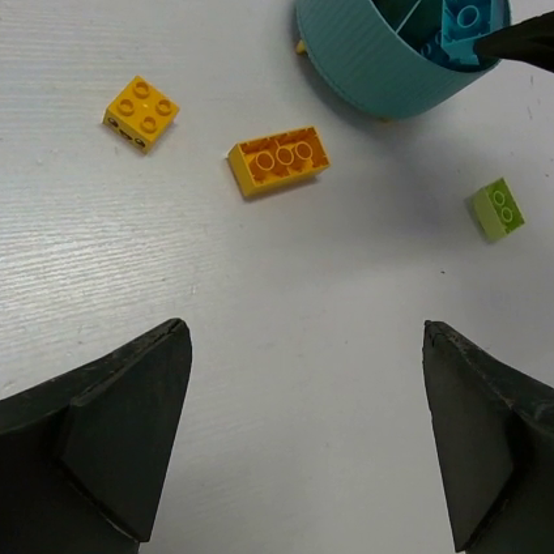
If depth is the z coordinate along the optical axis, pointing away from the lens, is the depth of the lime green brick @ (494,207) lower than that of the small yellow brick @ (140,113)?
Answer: No.
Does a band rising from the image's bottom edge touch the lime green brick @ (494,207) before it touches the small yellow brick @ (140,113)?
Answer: Yes.
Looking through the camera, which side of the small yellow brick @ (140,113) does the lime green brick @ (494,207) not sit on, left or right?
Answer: Left.
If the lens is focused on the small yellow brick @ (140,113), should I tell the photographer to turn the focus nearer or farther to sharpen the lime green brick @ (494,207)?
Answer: Farther.
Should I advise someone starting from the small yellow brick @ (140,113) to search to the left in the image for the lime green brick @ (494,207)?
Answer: No.
